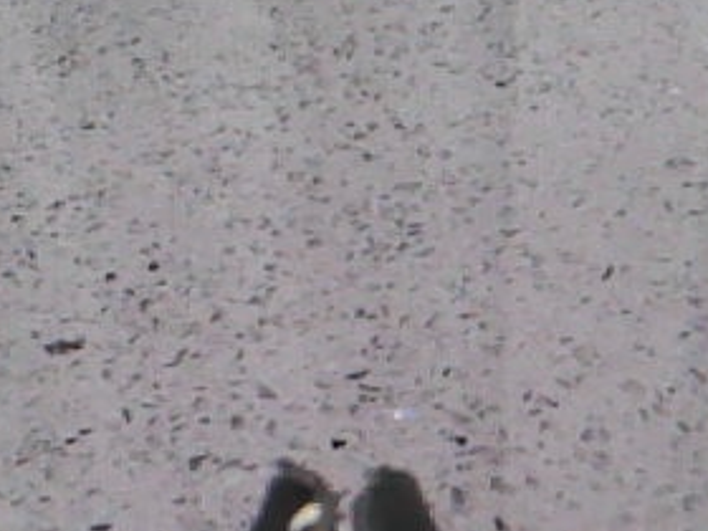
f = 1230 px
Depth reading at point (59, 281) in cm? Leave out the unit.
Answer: 21.3
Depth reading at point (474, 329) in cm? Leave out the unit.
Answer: 19.9
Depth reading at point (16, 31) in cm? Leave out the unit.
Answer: 28.5
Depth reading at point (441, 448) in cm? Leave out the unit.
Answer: 17.9
